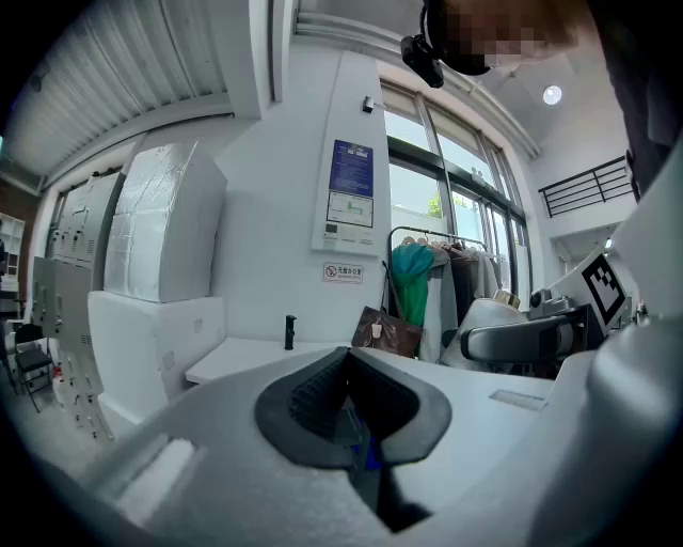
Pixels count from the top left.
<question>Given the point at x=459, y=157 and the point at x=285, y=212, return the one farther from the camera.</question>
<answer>The point at x=459, y=157</answer>
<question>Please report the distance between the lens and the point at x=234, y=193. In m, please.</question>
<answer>0.831 meters</answer>
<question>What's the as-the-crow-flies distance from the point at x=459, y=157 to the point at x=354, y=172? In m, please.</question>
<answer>2.044 meters</answer>
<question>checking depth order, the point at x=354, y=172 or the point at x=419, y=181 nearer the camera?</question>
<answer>The point at x=354, y=172</answer>
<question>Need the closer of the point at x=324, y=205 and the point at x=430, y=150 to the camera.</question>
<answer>The point at x=324, y=205</answer>
